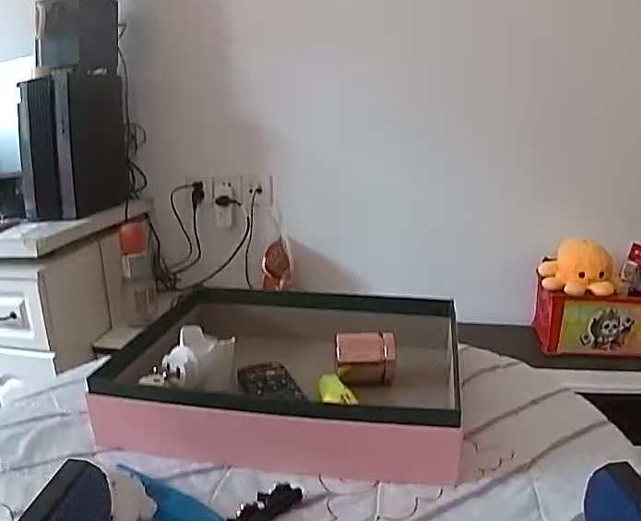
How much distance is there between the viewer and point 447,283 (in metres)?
1.517

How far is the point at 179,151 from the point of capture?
157.0cm

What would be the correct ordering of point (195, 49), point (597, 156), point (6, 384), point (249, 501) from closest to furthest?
point (249, 501)
point (6, 384)
point (597, 156)
point (195, 49)

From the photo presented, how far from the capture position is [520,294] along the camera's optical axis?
4.875ft

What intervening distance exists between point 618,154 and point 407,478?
4.260 ft

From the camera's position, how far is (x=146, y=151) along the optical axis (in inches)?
62.62

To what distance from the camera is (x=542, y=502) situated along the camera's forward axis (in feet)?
1.087

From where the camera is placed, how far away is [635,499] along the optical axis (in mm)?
81

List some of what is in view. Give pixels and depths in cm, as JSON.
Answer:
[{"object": "pink box", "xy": [277, 436], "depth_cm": 37.8}, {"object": "blue-and-white toy", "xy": [161, 503], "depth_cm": 32.6}]

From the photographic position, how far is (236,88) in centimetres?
150.0

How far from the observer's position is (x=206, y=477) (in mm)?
377

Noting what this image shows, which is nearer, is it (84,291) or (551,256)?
(84,291)

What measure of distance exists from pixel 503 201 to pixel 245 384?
44.44 inches

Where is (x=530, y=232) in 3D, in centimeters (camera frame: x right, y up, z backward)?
(55.7, 7.9, -144.2)

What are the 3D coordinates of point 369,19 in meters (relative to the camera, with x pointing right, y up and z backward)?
(0.122, 0.632, -1.394)

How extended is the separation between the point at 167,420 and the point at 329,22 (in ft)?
4.172

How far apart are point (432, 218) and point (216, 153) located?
61.6 cm

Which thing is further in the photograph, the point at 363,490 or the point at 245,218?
the point at 245,218
